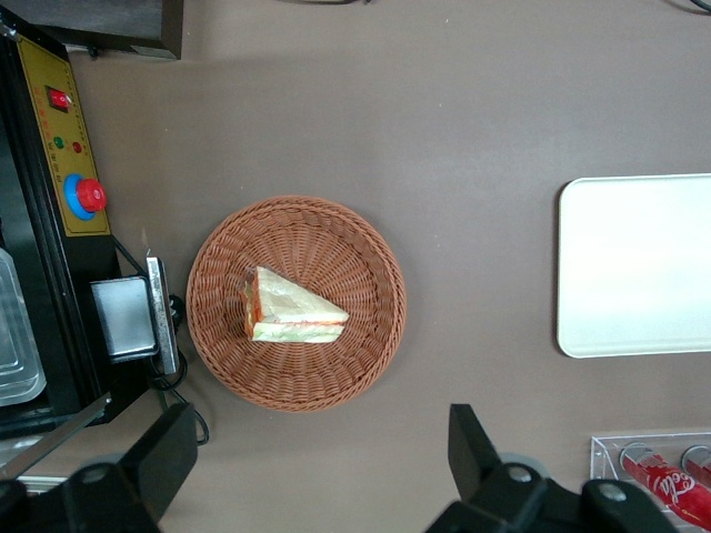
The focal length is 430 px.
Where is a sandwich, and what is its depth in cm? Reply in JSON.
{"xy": [291, 308], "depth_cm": 53.0}
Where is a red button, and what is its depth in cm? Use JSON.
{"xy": [83, 194], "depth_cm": 52.3}
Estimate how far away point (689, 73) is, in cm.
60.4
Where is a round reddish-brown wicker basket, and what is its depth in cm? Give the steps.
Position in the image: (367, 278)
Opposite edges: (187, 304), (406, 304)
Apparent size = 406 - 187 = 219 px
Actual size ≈ 29.0 cm
Distance from the camera = focal length × actual size / apparent size = 430 × 29.0 / 219 = 56.9 cm
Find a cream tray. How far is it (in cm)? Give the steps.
Position in the image: (644, 267)
Opposite edges: (633, 177), (633, 354)
Apparent size = 354 - 177 = 177 px
Actual size ≈ 26.5 cm
Distance from the camera = focal length × actual size / apparent size = 430 × 26.5 / 177 = 64.4 cm
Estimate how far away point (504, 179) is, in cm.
61.5
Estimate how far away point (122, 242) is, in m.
0.61
